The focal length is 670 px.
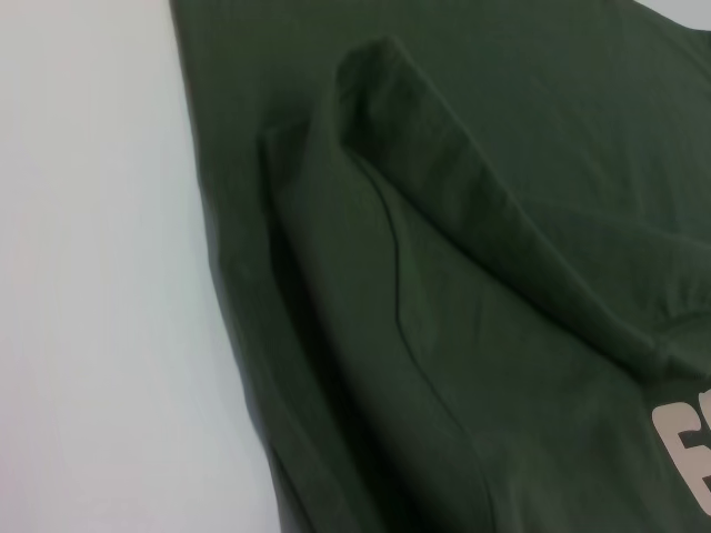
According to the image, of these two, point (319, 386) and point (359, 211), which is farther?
point (359, 211)

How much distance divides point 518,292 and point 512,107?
0.418 feet

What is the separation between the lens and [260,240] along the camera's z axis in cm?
23.0

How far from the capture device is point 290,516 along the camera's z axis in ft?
0.619

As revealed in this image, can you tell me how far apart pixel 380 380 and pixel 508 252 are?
0.100 m

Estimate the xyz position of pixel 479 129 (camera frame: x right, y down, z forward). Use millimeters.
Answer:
(66, -72, 343)

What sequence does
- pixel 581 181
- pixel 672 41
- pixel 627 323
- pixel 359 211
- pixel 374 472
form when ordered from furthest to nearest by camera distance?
pixel 672 41
pixel 581 181
pixel 627 323
pixel 359 211
pixel 374 472

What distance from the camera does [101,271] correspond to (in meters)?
0.196

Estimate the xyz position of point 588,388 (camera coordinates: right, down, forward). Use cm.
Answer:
(9.9, 4.8, 28.0)

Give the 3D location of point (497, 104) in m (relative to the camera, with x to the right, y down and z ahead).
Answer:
(0.080, -0.089, 0.363)

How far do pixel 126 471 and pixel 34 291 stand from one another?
5.4 centimetres

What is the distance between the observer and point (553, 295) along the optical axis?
0.964ft

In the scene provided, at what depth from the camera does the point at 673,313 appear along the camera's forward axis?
1.128 ft

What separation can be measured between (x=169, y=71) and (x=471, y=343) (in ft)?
0.500

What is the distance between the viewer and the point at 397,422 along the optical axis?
21.6 cm

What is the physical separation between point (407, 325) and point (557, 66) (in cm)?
25.9

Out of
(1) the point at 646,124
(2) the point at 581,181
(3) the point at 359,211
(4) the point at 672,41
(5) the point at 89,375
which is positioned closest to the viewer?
(5) the point at 89,375

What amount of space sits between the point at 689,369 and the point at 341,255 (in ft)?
0.627

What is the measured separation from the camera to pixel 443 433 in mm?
222

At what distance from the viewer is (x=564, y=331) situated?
293 mm

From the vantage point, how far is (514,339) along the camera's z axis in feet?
0.899

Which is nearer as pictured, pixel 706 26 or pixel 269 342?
pixel 269 342

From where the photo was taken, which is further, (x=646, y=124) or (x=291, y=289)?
(x=646, y=124)
